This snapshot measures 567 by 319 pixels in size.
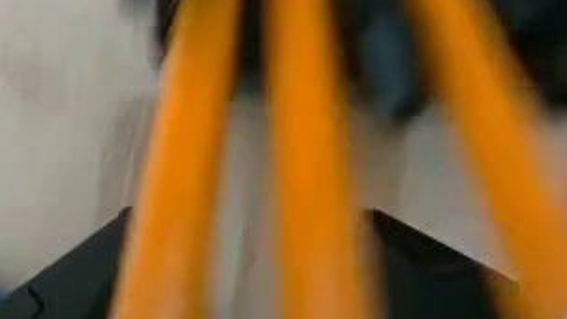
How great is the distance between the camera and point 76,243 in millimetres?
177

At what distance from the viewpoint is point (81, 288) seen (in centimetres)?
7.2

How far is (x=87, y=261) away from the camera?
79 mm

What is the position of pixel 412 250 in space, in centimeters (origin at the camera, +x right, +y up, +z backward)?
(1.8, -1.3, -9.1)

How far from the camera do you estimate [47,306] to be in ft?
0.217

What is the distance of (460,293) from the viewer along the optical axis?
77 millimetres

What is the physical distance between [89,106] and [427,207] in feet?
0.334

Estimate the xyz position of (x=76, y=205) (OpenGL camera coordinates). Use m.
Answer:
(-0.062, -0.014, -0.176)

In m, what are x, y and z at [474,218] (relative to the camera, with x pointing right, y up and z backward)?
(0.052, -0.016, -0.180)

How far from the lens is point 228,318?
0.180 metres

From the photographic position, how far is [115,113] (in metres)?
0.175

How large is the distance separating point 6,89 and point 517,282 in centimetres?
15.1

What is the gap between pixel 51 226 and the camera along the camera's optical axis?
0.176 meters

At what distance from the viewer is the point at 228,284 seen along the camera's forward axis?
7.05 inches

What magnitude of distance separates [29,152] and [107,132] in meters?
0.025
